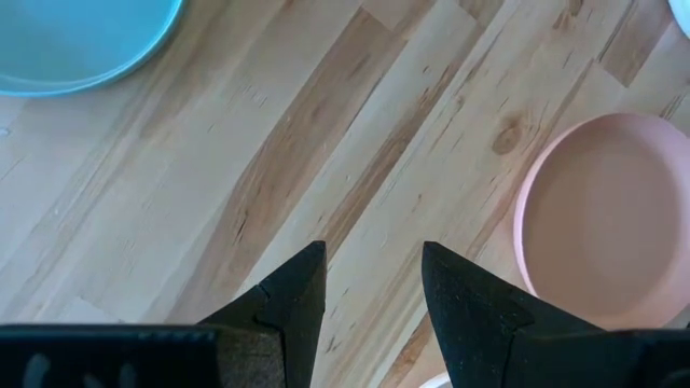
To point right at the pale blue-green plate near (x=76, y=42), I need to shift 18.4 centimeters left and 7.3 centimeters up.
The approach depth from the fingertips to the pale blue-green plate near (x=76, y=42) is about 14.4 centimeters.
